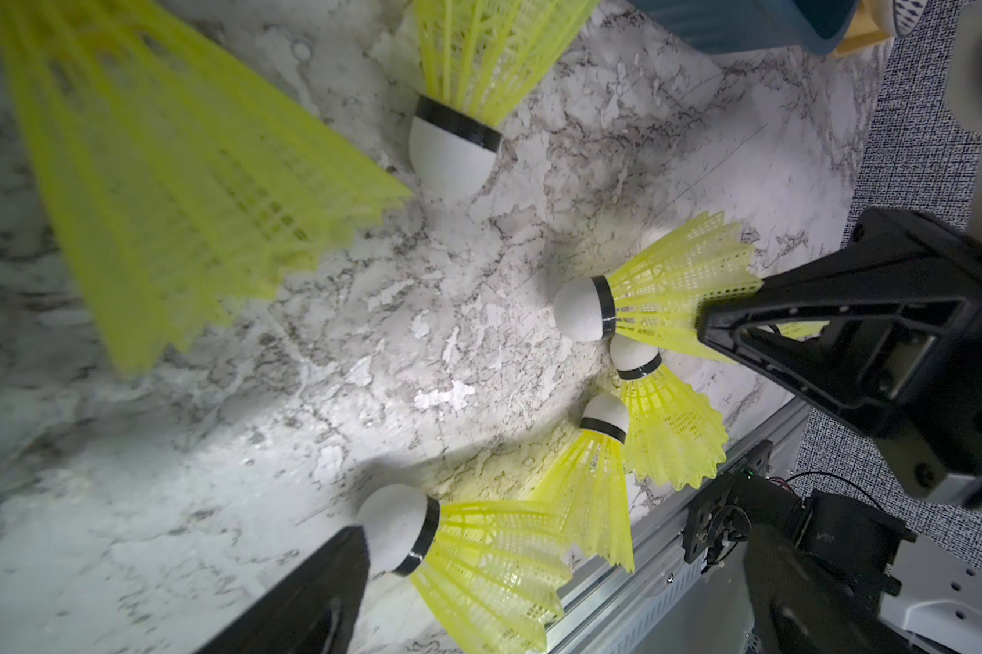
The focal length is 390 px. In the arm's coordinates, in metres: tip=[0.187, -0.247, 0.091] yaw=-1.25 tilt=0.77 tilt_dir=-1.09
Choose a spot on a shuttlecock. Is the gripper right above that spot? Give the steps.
Shuttlecock: pixel (500, 21)
Spot straight below the gripper: (404, 411)
Error right in the picture ~ 0.024 m
Error up in the picture ~ 0.113 m
Picture right, in the arm's axes = (cos(yaw), sin(yaw)) = (cos(-1.25), sin(-1.25)) = (0.315, -0.949)
Picture up, in the arm's axes = (-sin(yaw), cos(yaw)) = (0.949, 0.315)
Move = error right * picture right + error up * picture up = 0.024 * (0.315, -0.949) + 0.113 * (0.949, 0.315) = (0.115, 0.013) m
Goal = tip + move = (0.187, -0.247) + (0.115, 0.013) = (0.302, -0.234) m
Length of the move = sqrt(0.115**2 + 0.013**2) = 0.116 m
Lined up (within 0.02 m)? 0.116 >= 0.02, so no
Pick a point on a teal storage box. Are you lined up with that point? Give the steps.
Teal storage box: pixel (725, 9)
Spot straight below the gripper: (404, 411)
Error right in the picture ~ 0.127 m
Error up in the picture ~ 0.136 m
Picture right, in the arm's axes = (cos(yaw), sin(yaw)) = (cos(-1.25), sin(-1.25)) = (0.315, -0.949)
Picture up, in the arm's axes = (-sin(yaw), cos(yaw)) = (0.949, 0.315)
Move = error right * picture right + error up * picture up = 0.127 * (0.315, -0.949) + 0.136 * (0.949, 0.315) = (0.169, -0.078) m
Goal = tip + move = (0.187, -0.247) + (0.169, -0.078) = (0.356, -0.325) m
Length of the move = sqrt(0.169**2 + (-0.078)**2) = 0.186 m
Lined up (within 0.02 m)? 0.186 >= 0.02, so no
